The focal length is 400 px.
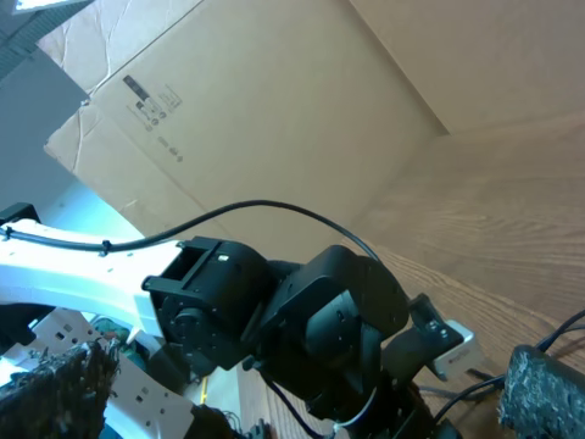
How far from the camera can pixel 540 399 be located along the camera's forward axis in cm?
7.8

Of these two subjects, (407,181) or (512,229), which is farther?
(407,181)

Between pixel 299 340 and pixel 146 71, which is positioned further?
pixel 146 71

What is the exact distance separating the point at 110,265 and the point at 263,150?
79.2 centimetres

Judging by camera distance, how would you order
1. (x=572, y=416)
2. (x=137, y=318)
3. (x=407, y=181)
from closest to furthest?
1. (x=572, y=416)
2. (x=137, y=318)
3. (x=407, y=181)

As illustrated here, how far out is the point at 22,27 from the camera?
3.640m

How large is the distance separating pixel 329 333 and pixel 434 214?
580 millimetres

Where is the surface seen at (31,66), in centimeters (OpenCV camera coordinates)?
(-246.7, -145.0, 386.1)

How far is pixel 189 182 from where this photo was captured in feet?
3.435

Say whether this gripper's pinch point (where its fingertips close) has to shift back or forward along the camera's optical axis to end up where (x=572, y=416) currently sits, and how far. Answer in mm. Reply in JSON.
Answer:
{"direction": "back", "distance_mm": 26}

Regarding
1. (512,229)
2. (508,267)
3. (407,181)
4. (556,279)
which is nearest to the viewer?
(556,279)

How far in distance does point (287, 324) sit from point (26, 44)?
457.2 centimetres

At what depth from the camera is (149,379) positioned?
45.6 cm

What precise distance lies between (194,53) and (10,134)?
3757 millimetres

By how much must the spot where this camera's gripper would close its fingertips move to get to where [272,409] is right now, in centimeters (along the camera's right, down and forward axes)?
(-3.8, 28.8, 57.9)

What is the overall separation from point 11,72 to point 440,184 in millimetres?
4400

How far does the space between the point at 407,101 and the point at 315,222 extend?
1.423ft

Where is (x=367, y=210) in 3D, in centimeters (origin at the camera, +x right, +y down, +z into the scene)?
(20.7, -2.5, 107.2)

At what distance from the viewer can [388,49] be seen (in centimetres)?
94.3

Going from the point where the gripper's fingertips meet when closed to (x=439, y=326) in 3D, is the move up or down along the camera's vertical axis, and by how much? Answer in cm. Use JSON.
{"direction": "down", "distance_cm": 5.6}

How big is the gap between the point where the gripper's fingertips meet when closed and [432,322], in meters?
0.270

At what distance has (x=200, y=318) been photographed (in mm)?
265

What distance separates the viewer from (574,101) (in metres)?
0.618

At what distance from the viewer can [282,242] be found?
3.594 ft

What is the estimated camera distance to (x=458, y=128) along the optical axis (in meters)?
0.932

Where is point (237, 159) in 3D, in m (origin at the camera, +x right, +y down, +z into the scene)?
(-0.144, -0.160, 1.058)
